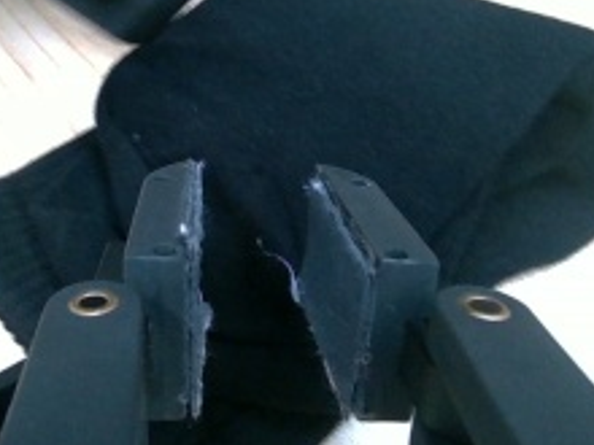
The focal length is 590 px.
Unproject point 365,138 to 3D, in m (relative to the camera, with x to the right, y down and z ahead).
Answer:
(0.015, -0.019, 0.132)

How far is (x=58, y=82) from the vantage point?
15.3 centimetres

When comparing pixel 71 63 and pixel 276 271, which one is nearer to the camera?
pixel 276 271

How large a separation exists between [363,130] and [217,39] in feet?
0.158

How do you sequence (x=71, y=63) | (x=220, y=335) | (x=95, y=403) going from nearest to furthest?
(x=95, y=403)
(x=220, y=335)
(x=71, y=63)

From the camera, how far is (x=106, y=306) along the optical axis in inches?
2.73

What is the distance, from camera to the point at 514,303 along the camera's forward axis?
3.10 inches

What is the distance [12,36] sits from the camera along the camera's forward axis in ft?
0.517

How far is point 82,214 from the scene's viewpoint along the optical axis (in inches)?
4.94

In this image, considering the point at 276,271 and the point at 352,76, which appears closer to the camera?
the point at 276,271

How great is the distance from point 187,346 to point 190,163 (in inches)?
1.49

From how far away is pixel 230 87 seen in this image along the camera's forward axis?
142 millimetres

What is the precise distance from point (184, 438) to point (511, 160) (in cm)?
8.8

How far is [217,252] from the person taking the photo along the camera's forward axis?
0.390ft

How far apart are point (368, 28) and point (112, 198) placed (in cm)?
7.5

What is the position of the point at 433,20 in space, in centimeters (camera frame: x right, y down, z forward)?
(3.2, -4.9, 14.5)

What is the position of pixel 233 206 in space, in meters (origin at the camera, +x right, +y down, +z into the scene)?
(-0.014, -0.003, 0.123)

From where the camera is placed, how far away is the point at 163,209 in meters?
0.086

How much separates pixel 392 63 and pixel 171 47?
0.188 ft

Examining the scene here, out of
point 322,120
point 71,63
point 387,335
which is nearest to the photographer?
point 387,335

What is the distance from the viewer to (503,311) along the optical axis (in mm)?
77

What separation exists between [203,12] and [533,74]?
83 mm

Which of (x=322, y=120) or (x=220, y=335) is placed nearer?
(x=220, y=335)
